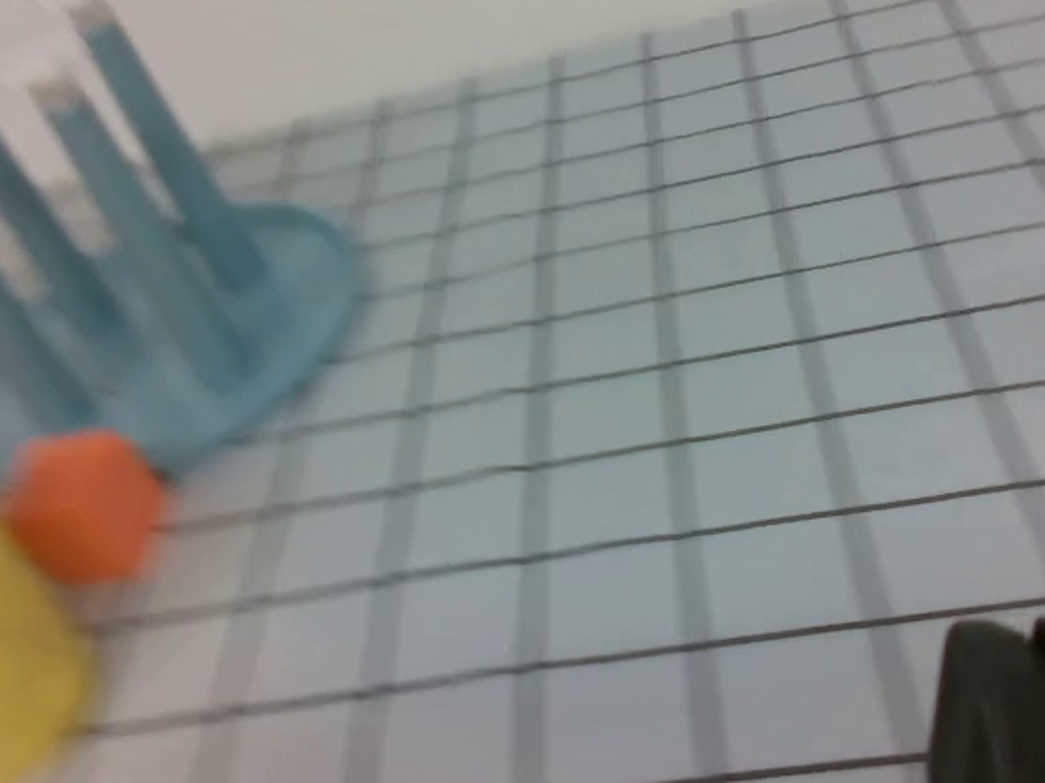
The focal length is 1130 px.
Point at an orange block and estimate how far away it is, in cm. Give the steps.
Pixel: (87, 499)
Edge pixels: (60, 580), (110, 432)
Size in pixels = sqrt((110 - 60)**2 + (580 - 432)**2) = 156 px
True size ~ 4.8 cm
Distance from the camera = focal length * true size / size in pixels = 1130 * 4.8 / 156 = 34.8 cm
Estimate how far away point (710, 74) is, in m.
0.493
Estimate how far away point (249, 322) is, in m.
0.432
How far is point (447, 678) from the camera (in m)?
0.296
